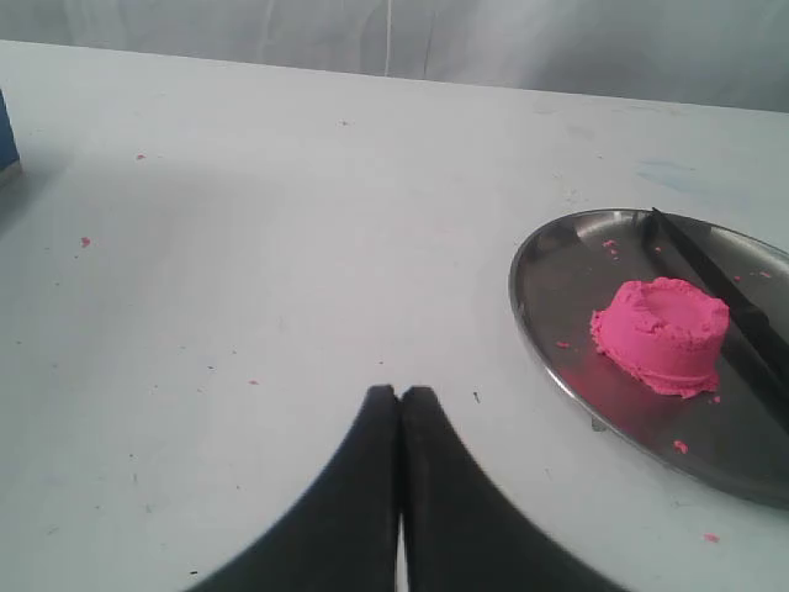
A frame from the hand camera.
For the plate @ (543, 332), what's the left/right correction for the gripper? If it isn't there, say skip.
8.9cm to the right

Locate the dough with one point. If it isn't there, say skip.
(661, 334)

